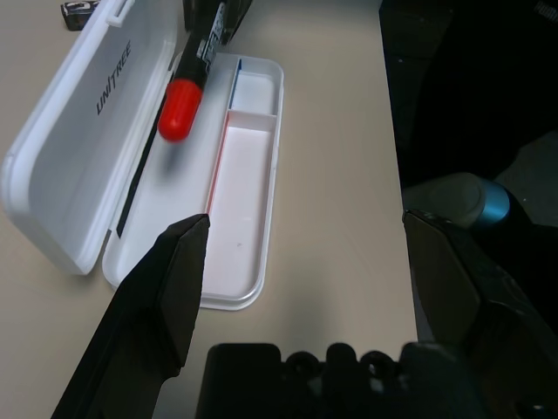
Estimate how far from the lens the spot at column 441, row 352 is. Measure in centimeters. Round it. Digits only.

6

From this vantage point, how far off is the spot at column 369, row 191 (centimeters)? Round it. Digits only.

24

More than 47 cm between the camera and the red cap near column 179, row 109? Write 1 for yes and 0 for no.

0

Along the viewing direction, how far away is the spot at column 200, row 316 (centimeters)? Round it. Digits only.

18

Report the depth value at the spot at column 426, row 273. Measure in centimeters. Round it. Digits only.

10

